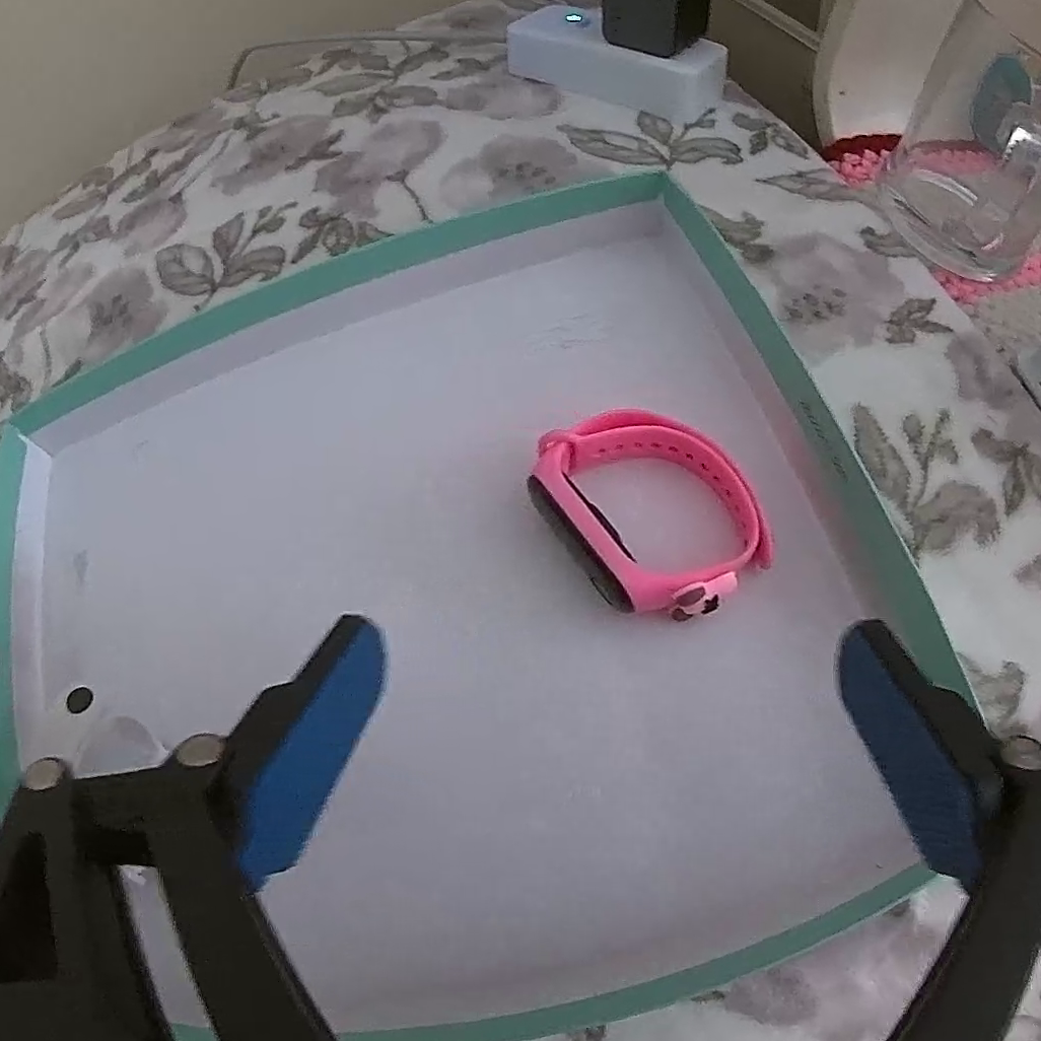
Q: The pink wristband at pixel (620,434) width? Reply in plain English.
A: Side to side, the width of the pink wristband at pixel (620,434) is about 0.049 m.
Q: Which object has the greater depth, the pink wristband at pixel (620,434) or the white charger block at pixel (557,46)? Reply in plain English.
A: From the camera's viewpoint, the farther of the pink wristband at pixel (620,434) and the white charger block at pixel (557,46) is the white charger block.
